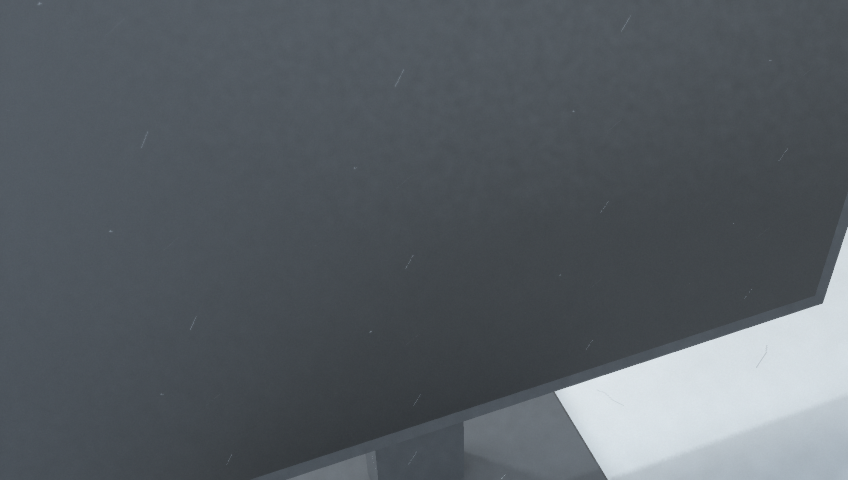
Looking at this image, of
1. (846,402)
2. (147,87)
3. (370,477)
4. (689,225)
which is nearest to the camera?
(147,87)

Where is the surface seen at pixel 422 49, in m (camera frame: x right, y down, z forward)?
(-0.001, -0.077, 0.429)

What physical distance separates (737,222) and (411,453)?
0.750 feet

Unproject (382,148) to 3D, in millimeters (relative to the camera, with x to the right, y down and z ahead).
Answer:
(-18, -39, 455)

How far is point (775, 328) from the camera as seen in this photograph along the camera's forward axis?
2.481 feet

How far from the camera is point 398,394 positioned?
0.57 meters

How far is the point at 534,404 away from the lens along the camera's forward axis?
2.297ft

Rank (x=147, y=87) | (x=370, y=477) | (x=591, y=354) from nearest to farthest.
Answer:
(x=147, y=87) < (x=591, y=354) < (x=370, y=477)

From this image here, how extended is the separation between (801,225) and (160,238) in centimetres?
36.2

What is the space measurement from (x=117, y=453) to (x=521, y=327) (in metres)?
0.22

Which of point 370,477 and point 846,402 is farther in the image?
point 846,402

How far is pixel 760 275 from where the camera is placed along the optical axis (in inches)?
24.37

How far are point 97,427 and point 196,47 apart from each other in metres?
0.21

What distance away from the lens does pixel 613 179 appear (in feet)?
1.71

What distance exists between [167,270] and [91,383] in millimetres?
71

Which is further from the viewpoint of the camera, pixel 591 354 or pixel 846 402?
pixel 846 402

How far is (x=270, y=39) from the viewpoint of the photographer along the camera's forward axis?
1.315ft

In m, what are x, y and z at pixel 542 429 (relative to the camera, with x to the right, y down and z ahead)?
(0.077, 0.123, 0.685)

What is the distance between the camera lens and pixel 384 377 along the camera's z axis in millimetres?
554

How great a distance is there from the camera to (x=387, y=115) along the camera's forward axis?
444 mm

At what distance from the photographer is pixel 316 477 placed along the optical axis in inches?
26.11

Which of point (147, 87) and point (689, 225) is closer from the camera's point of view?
point (147, 87)

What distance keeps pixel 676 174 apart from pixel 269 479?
27.0cm
